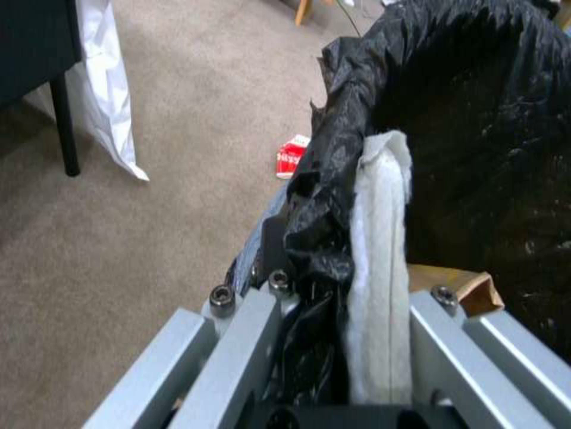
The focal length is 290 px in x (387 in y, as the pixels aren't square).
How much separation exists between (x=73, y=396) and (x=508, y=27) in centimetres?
56.4

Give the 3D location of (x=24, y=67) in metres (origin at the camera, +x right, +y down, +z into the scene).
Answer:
(-0.386, -0.162, 0.428)

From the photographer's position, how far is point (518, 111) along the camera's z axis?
15.7 centimetres

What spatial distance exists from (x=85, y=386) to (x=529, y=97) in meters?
0.559

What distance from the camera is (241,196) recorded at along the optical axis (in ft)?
2.457

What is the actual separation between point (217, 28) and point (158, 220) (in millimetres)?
856

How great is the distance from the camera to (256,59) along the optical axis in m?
1.199

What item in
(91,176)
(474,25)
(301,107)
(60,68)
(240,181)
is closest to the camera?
(474,25)

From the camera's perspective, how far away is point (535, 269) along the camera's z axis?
7.48 inches

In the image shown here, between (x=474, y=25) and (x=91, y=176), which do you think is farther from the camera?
(x=91, y=176)

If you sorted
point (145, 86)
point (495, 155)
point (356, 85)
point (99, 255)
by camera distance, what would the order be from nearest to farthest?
point (356, 85), point (495, 155), point (99, 255), point (145, 86)

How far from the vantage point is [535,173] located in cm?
17.2

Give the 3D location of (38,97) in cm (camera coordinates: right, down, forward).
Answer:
(-55.3, -19.6, 64.9)

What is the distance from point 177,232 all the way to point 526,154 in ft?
1.948

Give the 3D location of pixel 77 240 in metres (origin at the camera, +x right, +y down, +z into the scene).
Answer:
(-0.390, 0.037, 0.543)

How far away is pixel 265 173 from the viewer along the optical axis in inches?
32.70

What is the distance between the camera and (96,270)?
52.5 centimetres

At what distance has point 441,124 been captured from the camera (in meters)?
0.171

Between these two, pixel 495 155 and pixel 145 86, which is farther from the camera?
pixel 145 86

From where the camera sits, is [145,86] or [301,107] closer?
[145,86]

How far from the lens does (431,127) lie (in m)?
0.173

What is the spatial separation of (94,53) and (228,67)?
604mm

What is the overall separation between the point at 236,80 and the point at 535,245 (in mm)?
1011
